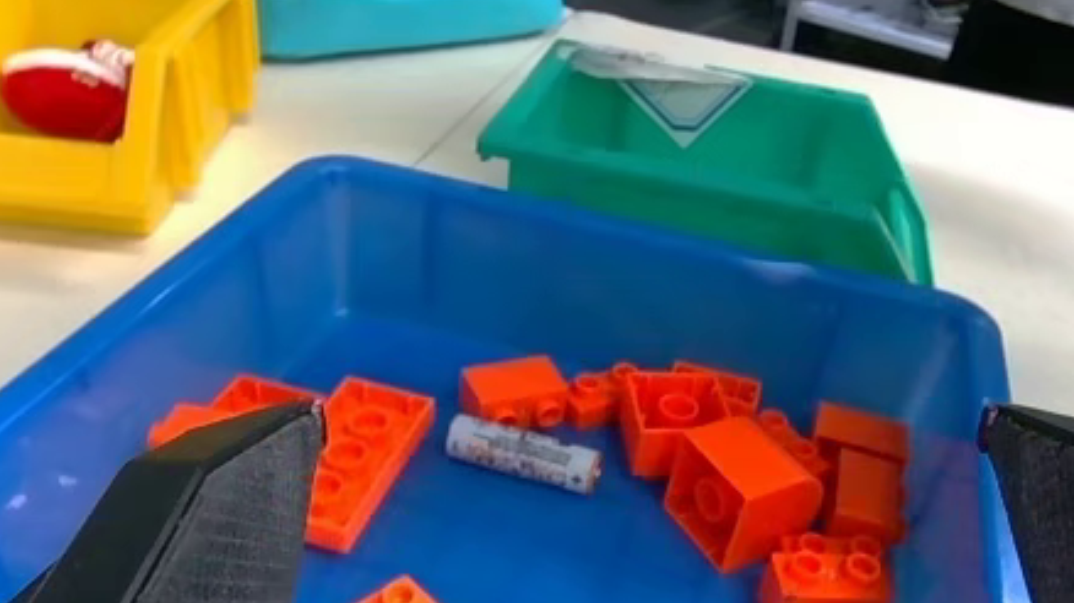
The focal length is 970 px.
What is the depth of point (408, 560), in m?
0.265
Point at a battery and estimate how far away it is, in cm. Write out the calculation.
Position in the image: (494, 444)
Edges: (450, 434), (599, 474)
Size in the image = √((599 - 450)² + (474 - 434)²) = 154 px
Actual size ≈ 4.7 cm
Distance = focal length × actual size / size in the image = 970 × 4.7 / 154 = 29.6 cm
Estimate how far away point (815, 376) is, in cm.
32.6
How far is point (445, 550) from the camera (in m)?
0.271
